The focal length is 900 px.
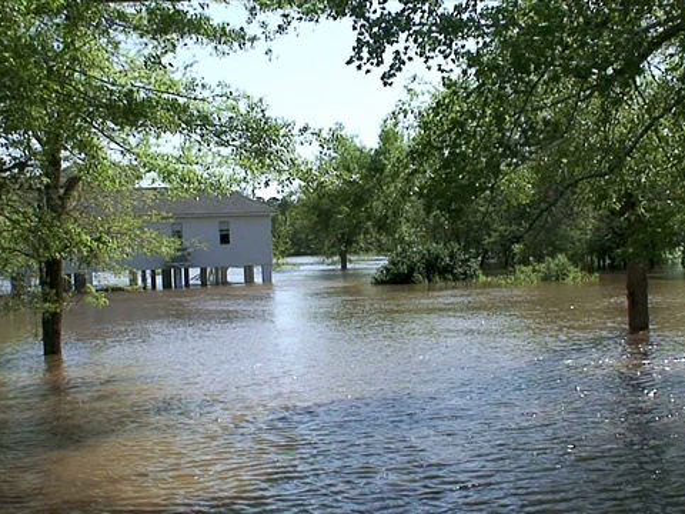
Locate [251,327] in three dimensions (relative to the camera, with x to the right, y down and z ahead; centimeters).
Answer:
(-257, 201, 2566)

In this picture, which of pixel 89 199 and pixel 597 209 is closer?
pixel 597 209

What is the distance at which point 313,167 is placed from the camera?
44.9 feet

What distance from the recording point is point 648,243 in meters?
7.37

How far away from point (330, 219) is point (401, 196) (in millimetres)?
63276

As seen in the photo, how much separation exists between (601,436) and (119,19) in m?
7.85

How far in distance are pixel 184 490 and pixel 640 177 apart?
550 centimetres

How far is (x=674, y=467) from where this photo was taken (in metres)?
8.37

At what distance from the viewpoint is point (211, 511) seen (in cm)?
784

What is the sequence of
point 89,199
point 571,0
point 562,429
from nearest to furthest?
1. point 571,0
2. point 562,429
3. point 89,199

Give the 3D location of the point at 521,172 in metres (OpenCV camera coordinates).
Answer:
(1.82, -0.86, 9.07)

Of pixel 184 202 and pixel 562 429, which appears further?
pixel 184 202

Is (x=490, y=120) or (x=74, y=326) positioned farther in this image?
(x=74, y=326)

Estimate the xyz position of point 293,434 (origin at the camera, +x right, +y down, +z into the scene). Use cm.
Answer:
(-59, 214, 1085)

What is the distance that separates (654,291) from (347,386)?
20.5 metres

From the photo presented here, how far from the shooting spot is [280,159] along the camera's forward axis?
13476 mm

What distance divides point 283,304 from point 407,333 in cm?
1400

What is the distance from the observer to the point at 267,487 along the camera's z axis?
28.1ft

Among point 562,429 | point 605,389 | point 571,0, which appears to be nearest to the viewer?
point 571,0

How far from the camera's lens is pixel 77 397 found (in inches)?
570

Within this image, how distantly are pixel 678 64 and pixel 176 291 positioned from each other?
43.2 m

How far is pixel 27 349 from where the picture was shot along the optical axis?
22.3m

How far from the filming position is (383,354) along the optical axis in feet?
58.1
